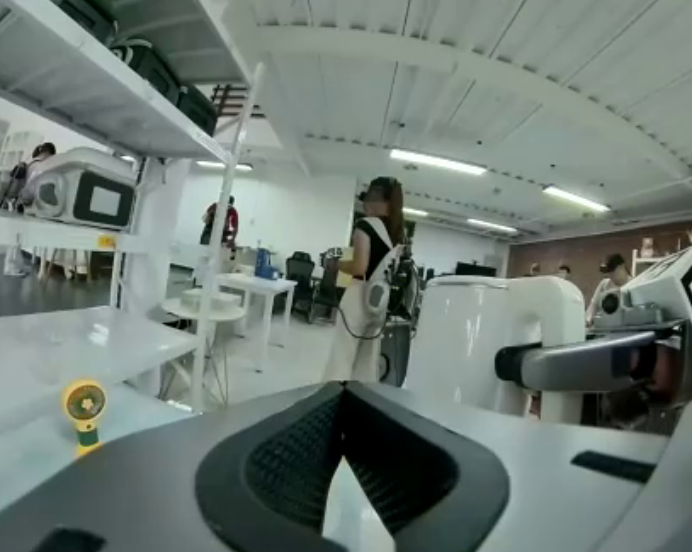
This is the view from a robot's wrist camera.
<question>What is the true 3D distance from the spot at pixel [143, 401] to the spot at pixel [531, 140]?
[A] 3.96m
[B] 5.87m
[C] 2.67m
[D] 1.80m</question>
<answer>A</answer>
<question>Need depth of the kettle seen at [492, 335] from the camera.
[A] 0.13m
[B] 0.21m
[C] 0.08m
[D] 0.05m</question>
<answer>B</answer>
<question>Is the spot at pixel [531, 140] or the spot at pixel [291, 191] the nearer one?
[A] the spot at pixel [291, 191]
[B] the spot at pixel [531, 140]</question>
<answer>B</answer>
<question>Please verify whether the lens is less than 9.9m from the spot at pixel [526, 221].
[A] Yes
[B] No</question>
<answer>A</answer>
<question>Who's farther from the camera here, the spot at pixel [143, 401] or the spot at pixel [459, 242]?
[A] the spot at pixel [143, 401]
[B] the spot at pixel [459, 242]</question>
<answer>B</answer>
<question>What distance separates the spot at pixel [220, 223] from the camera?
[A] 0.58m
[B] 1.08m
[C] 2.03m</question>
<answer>B</answer>
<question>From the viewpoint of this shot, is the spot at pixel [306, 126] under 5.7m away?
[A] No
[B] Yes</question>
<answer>B</answer>
